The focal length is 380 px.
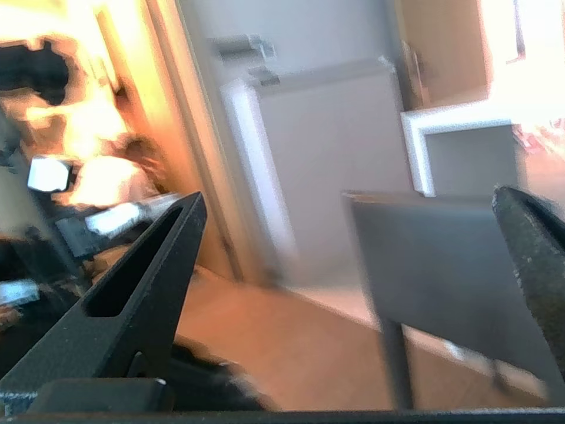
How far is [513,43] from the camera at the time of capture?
3.837m

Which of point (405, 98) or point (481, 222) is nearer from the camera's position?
point (481, 222)

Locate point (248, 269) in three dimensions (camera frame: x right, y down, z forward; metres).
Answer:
(-0.194, 0.347, 2.340)

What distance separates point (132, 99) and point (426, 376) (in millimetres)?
2481

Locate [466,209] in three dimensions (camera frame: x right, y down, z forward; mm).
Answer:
(246, -3, 486)

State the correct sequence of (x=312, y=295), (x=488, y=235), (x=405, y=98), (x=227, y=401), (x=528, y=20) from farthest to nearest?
1. (x=528, y=20)
2. (x=405, y=98)
3. (x=312, y=295)
4. (x=488, y=235)
5. (x=227, y=401)

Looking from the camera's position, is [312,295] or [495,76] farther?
[495,76]

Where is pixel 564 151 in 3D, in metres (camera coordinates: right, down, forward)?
(2.586, -0.560, 3.236)

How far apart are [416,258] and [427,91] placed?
2.454 metres

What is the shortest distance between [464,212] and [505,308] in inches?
5.64

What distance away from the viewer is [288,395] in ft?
4.557

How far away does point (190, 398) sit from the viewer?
0.907 ft

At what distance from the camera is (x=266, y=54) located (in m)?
2.200

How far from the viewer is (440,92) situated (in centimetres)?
276.6

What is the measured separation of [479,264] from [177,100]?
6.725 ft

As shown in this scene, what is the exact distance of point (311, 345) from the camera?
5.388 ft

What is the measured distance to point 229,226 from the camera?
231.2 centimetres

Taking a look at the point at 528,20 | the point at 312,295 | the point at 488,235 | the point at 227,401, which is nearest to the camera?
the point at 227,401

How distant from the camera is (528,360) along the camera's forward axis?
0.483 metres

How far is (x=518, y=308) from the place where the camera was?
470 millimetres

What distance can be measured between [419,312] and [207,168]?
6.023 feet

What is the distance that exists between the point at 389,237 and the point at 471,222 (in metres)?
0.160

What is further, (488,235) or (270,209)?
(270,209)
